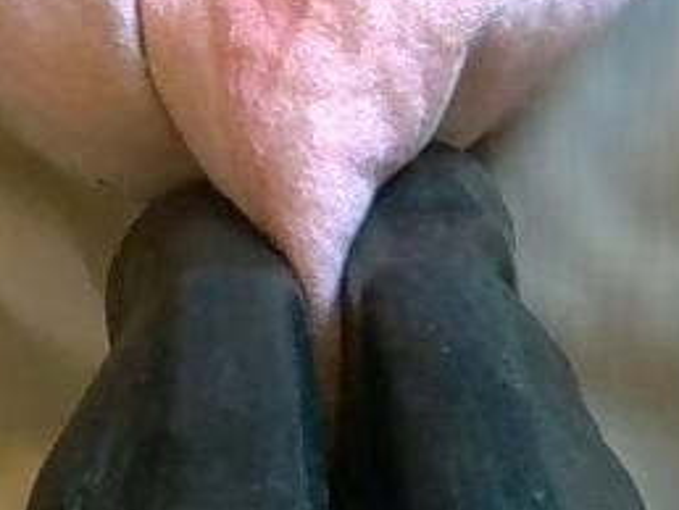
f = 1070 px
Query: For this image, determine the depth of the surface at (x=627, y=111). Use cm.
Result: About 9.9 cm
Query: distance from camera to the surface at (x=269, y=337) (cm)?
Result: About 6.5 cm
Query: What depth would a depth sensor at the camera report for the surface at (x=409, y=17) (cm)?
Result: About 8.3 cm
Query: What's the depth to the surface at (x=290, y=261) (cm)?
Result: About 7.7 cm
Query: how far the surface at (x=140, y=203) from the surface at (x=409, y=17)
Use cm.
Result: About 2.8 cm
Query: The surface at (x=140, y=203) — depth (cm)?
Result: About 9.3 cm
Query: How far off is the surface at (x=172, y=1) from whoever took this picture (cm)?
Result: About 8.7 cm
